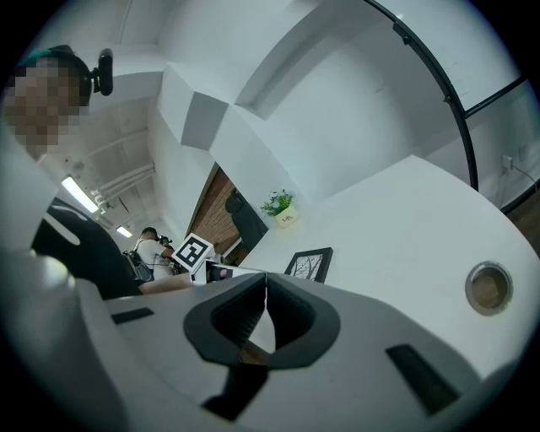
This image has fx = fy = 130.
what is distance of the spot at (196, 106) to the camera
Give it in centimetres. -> ~53 centimetres.
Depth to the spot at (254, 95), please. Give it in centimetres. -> ~62 centimetres.
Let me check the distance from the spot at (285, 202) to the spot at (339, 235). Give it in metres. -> ~0.33 metres.
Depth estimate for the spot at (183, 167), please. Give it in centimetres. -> ~135 centimetres.
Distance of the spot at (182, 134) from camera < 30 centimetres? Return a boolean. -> False
